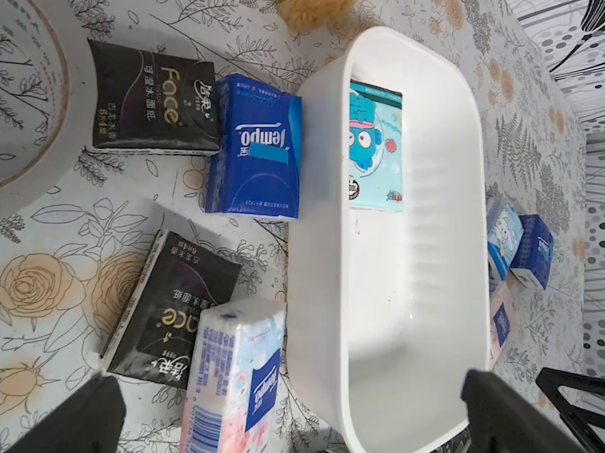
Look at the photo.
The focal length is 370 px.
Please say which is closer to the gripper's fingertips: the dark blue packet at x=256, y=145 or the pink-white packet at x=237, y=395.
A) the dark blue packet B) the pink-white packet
B
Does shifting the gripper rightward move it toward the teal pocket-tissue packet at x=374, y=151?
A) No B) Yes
B
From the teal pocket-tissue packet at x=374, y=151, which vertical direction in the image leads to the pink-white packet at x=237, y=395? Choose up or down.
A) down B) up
A
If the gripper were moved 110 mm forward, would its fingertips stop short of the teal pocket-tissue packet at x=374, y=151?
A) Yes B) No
A
